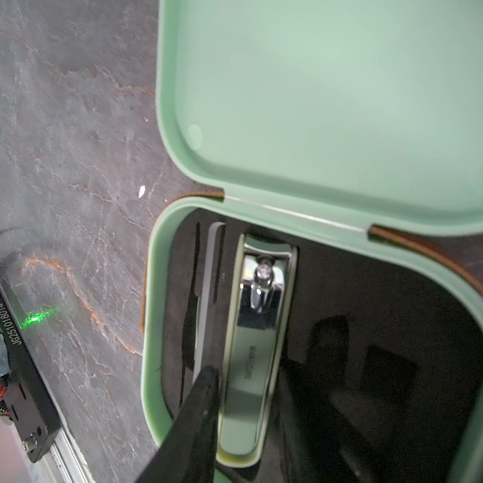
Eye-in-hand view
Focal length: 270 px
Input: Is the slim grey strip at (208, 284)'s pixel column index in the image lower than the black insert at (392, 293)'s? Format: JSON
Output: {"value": "yes"}
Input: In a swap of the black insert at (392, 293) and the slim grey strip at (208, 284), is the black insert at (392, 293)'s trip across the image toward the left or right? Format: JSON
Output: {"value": "left"}
